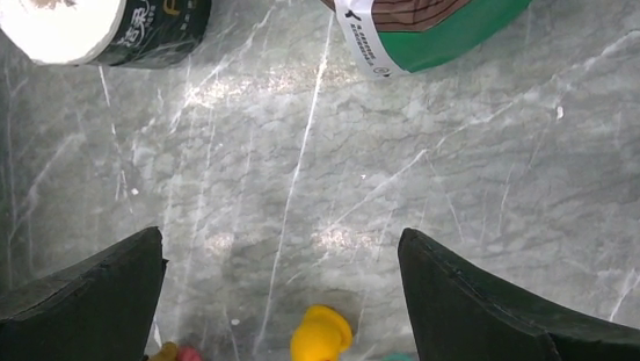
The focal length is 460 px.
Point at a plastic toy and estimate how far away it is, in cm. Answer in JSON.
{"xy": [322, 337], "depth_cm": 32.0}
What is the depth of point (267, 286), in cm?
37.4
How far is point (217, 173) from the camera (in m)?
0.367
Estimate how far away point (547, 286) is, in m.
0.302
